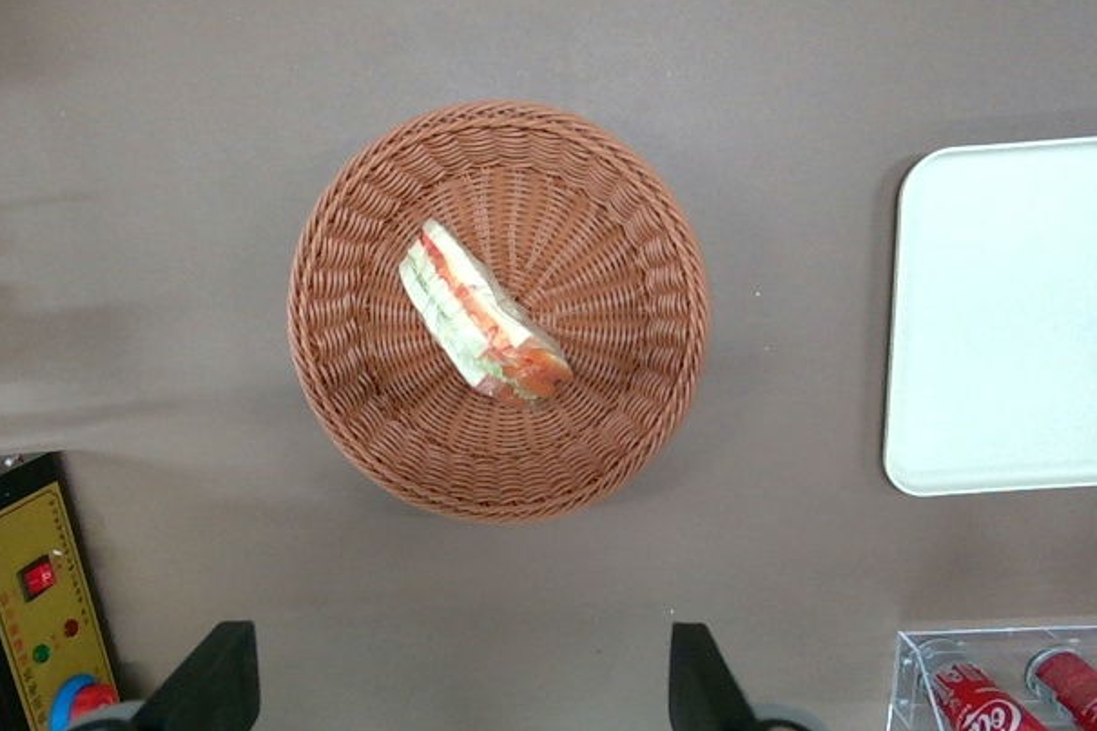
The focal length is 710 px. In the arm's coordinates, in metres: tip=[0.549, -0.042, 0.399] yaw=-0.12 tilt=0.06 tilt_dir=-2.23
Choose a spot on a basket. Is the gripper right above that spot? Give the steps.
Basket: pixel (546, 198)
Where the gripper would land: (514, 391)
Gap right in the picture ≈ 0.021 m
Gap up in the picture ≈ 0.123 m
Picture right, in the arm's axes = (cos(yaw), sin(yaw)) = (cos(-0.12), sin(-0.12)) = (0.993, -0.120)
Picture up, in the arm's axes = (-sin(yaw), cos(yaw)) = (0.120, 0.993)
Move = gap right · picture right + gap up · picture up = 0.021 · (0.993, -0.120) + 0.123 · (0.120, 0.993) = (0.036, 0.120) m
Goal = tip + move = (0.549, -0.042) + (0.036, 0.120) = (0.585, 0.078) m
Length of the move = √(0.036² + 0.120²) = 0.125 m
Lined up (within 0.02 m)? 0.125 ≥ 0.02, so no
